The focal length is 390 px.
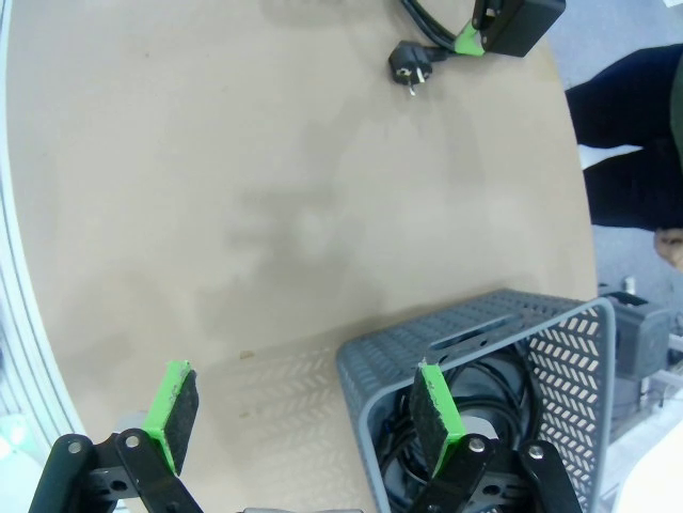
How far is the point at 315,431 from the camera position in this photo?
13.75 inches

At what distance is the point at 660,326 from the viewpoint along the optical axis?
1083mm

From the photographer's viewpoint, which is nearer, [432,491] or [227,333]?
[432,491]

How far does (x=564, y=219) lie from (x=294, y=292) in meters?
0.30

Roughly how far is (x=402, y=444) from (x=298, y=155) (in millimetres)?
278

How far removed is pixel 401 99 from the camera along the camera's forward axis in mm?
333

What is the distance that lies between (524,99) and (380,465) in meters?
0.41

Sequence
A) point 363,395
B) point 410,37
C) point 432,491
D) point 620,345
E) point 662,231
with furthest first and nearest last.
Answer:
1. point 620,345
2. point 662,231
3. point 410,37
4. point 363,395
5. point 432,491

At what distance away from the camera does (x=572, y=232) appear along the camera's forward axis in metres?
0.39

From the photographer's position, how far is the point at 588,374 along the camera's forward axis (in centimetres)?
29.3

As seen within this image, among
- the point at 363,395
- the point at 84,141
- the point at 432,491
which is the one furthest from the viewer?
the point at 84,141

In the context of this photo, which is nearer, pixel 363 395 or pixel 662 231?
pixel 363 395

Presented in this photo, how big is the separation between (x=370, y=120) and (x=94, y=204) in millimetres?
256

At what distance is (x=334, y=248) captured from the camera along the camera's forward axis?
335 millimetres

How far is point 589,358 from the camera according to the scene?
0.29 metres

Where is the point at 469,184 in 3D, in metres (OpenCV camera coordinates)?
(0.123, -0.078, 0.356)

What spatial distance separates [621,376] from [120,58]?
5.372ft

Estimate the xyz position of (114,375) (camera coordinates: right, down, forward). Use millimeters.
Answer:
(-208, 101, 305)

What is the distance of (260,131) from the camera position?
31.1cm

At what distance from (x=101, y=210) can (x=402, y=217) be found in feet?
0.88

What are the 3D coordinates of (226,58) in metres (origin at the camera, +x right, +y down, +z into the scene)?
(-0.100, -0.181, 0.297)

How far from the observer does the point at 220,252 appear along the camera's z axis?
31.5 centimetres

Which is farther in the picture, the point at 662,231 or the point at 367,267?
the point at 662,231
